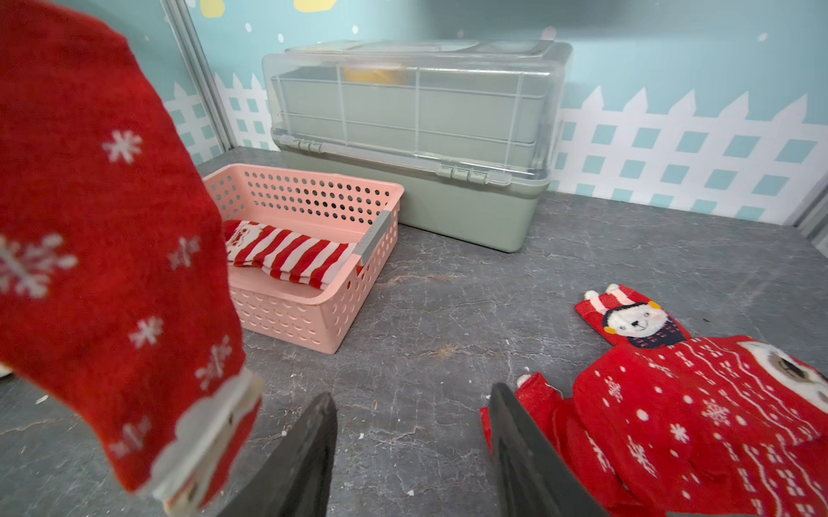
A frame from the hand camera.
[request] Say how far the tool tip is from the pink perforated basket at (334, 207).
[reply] I'd put it at 39.0cm.
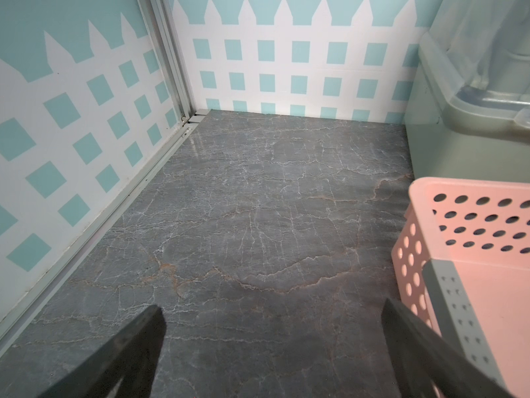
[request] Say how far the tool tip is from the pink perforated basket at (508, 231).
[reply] I'd put it at 20.5cm.
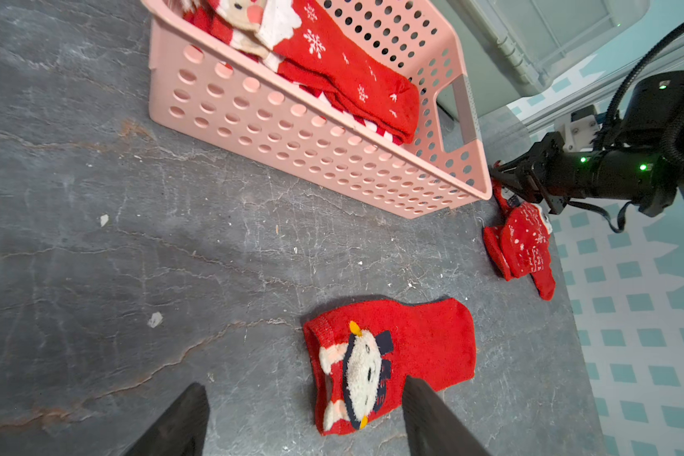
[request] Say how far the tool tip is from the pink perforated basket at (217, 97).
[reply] I'd put it at 15.0cm.
